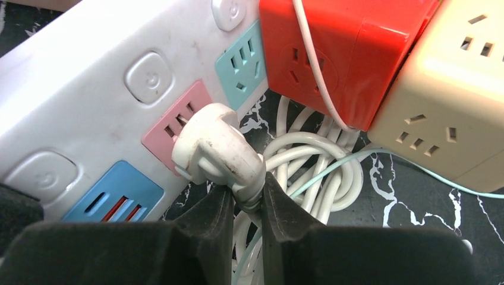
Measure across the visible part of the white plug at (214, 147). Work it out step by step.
True size ≈ 3.8 cm
Opposite edges: (185, 127), (265, 181)
Size in pixels = √((265 − 185)² + (181 − 127)²) = 97 px
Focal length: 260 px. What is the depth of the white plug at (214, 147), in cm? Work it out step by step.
Distance = focal length × true size / size in pixels = 260 × 3.8 / 97 = 10.2 cm
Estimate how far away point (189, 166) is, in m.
0.098
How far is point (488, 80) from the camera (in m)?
0.095
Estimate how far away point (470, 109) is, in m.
0.098
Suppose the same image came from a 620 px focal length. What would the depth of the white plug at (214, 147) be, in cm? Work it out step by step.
Distance = focal length × true size / size in pixels = 620 × 3.8 / 97 = 24.3 cm
